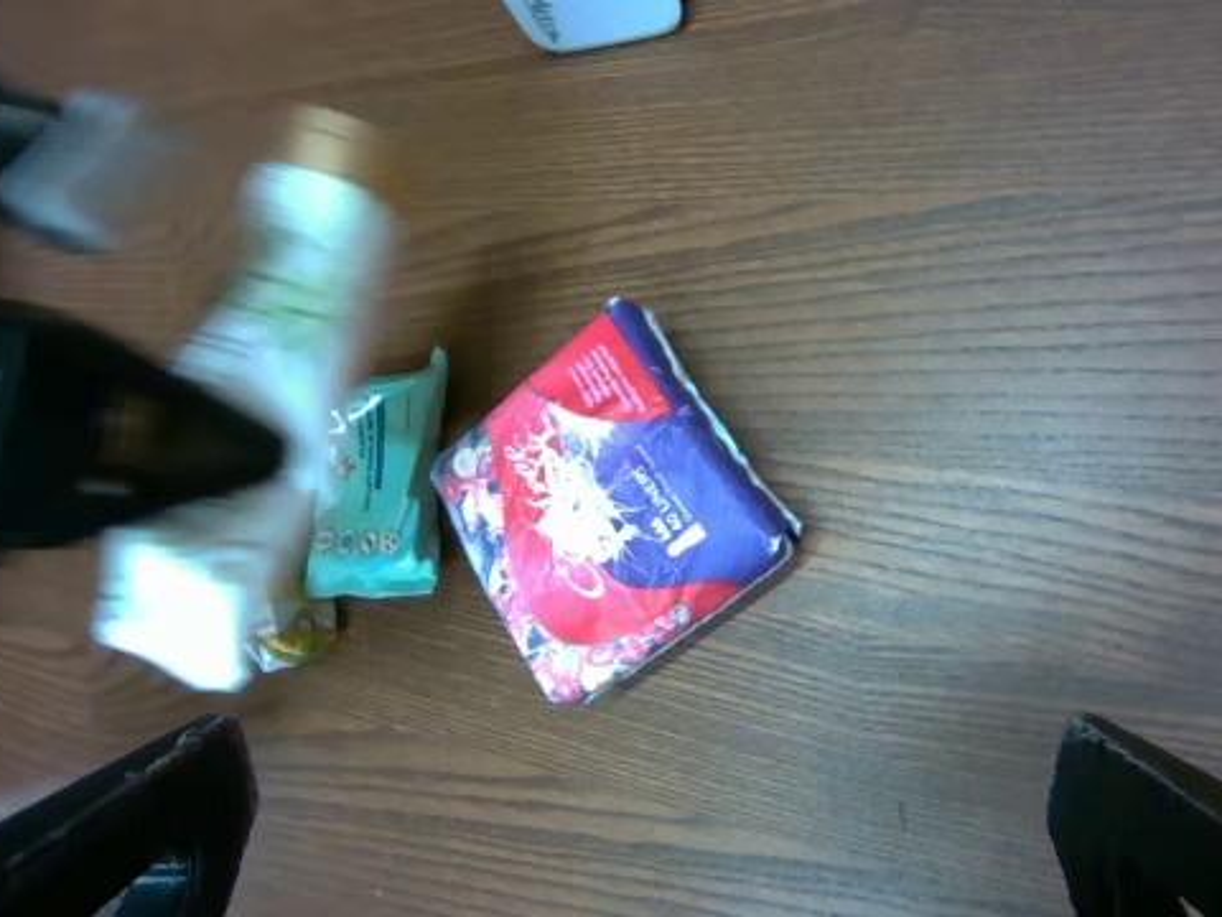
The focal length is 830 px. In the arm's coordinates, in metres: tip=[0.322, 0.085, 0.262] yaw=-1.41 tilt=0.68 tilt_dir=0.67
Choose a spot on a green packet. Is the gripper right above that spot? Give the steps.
Green packet: pixel (375, 548)
Spot straight below the gripper: (887, 629)
Error right in the image ≈ -0.251 m
Error up in the image ≈ 0.035 m
Image right, in the arm's axes = (cos(yaw), sin(yaw)) = (cos(-1.41), sin(-1.41)) = (0.160, -0.987)
Image up, in the arm's axes = (-sin(yaw), cos(yaw)) = (0.987, 0.160)
Move = error right · image right + error up · image up = -0.251 · (0.160, -0.987) + 0.035 · (0.987, 0.160) = (-0.006, 0.253) m
New position = tip + move = (0.322, 0.085) + (-0.006, 0.253) = (0.316, 0.338) m
Length of the move = √((-0.006)² + 0.253²) = 0.253 m
Lined up (within 0.02 m)? 0.253 ≥ 0.02, so no
